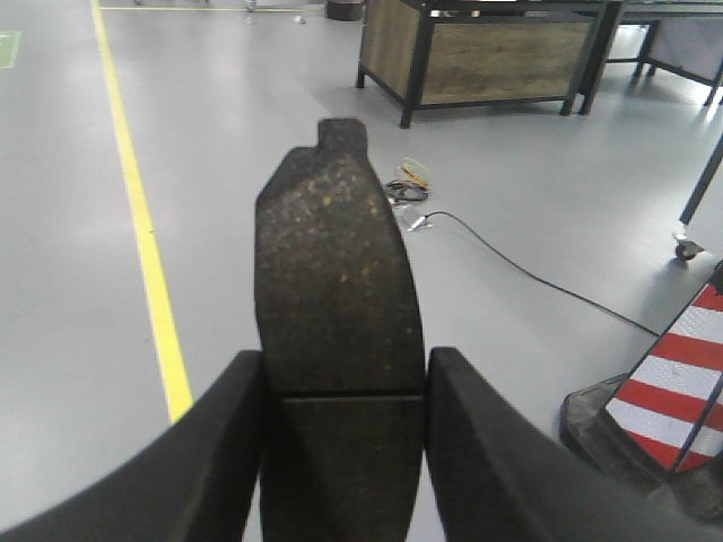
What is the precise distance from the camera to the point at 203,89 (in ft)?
10.439

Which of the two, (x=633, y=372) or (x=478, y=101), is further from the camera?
(x=478, y=101)

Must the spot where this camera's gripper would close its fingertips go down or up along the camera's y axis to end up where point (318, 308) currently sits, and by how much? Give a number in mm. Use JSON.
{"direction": "up", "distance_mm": 17}

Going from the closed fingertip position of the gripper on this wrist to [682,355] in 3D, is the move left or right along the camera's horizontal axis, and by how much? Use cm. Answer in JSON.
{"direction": "right", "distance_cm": 68.6}

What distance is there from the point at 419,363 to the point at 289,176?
55 millimetres

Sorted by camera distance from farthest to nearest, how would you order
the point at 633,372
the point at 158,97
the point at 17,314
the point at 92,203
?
the point at 158,97 → the point at 92,203 → the point at 17,314 → the point at 633,372

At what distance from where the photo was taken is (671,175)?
9.098 ft

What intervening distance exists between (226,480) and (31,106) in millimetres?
3156

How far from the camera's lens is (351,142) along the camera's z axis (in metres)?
0.133

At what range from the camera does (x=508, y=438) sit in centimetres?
8.5

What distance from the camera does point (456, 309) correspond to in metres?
1.745

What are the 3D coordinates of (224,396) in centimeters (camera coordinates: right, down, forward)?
(-2.1, 2.6, 9.8)

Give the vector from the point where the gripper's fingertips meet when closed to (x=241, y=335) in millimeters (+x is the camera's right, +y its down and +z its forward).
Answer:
(-293, 217, 1426)

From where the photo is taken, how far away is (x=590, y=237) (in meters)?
2.199

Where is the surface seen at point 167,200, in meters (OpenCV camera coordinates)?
(-0.681, -0.178, 2.126)

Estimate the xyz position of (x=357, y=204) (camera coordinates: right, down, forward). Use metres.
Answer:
(0.002, -0.009, 0.118)

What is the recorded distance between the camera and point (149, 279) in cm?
171.9

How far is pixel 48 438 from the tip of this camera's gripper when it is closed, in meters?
1.346

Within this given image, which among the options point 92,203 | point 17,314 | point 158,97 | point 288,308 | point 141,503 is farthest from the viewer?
point 158,97

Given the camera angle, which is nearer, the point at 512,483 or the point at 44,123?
the point at 512,483

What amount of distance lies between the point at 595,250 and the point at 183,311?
1513mm

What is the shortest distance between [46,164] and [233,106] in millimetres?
1042

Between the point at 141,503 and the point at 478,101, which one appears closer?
the point at 141,503

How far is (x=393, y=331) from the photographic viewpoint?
0.370 ft

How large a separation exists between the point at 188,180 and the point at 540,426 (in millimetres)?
1601

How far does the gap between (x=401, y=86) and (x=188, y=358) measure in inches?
79.40

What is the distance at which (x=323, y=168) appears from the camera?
124 millimetres
